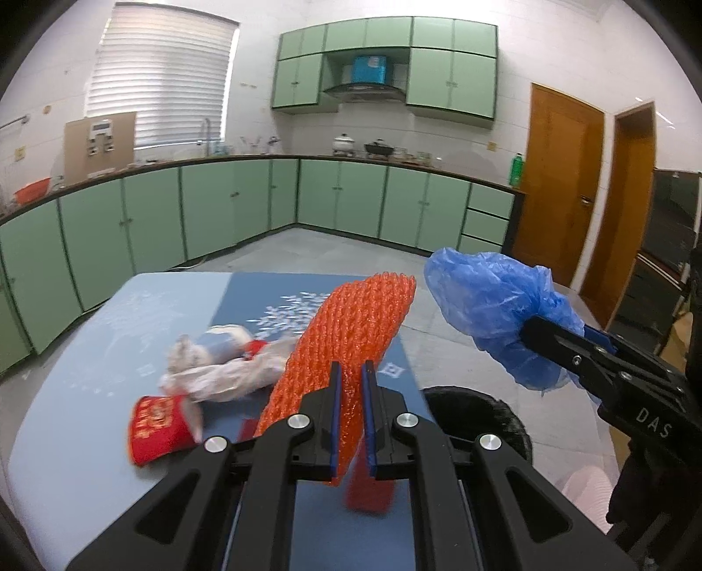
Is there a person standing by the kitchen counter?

No, nobody is there

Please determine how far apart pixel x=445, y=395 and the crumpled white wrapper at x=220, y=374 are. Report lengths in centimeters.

51.5cm

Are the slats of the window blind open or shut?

Mostly shut

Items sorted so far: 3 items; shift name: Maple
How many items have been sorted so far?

So far, 3 items have been sorted.

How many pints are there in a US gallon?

8 pints

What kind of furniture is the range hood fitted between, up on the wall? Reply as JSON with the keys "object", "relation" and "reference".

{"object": "range hood", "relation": "between", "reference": "green wall cabinets"}

